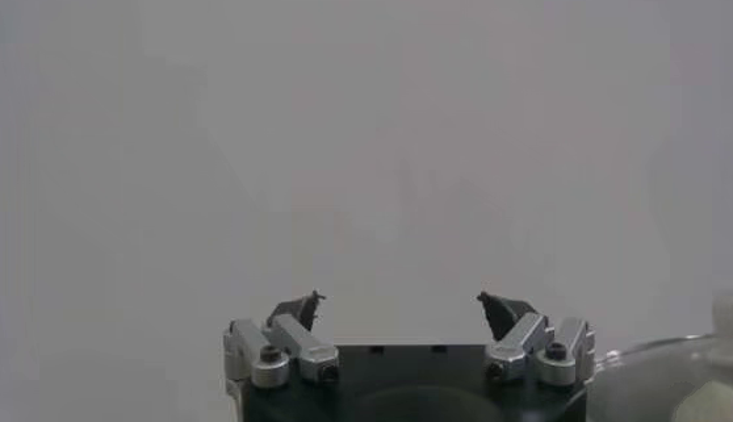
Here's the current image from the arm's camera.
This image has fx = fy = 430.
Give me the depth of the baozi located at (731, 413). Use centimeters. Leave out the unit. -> 31.4
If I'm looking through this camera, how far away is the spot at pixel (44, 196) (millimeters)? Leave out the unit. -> 417
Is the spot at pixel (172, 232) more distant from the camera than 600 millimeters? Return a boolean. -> False
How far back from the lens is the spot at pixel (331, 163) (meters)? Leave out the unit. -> 0.449
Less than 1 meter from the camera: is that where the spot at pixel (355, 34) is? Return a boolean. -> True
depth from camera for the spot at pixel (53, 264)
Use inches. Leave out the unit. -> 16.4
